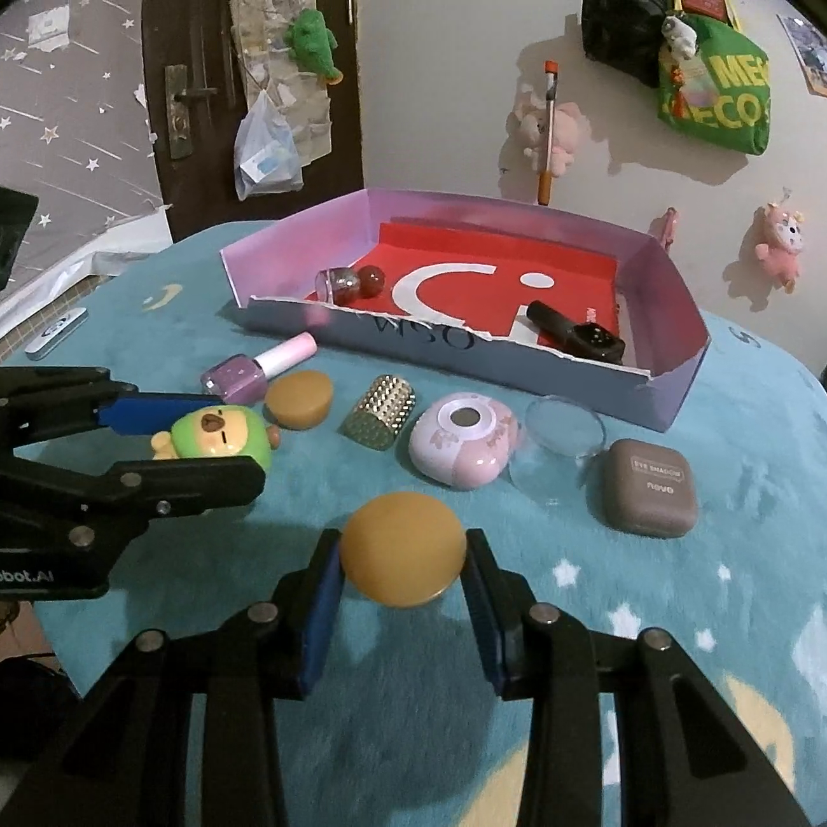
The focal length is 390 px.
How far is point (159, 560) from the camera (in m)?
0.15
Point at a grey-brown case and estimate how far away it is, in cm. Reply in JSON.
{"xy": [649, 481], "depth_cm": 15.2}
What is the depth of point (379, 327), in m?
0.22
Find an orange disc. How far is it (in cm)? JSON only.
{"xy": [401, 544], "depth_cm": 11.2}
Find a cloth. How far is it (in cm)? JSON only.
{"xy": [355, 762], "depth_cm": 9.8}
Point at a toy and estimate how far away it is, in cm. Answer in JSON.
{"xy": [465, 437], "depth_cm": 16.7}
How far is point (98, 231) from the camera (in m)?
0.51
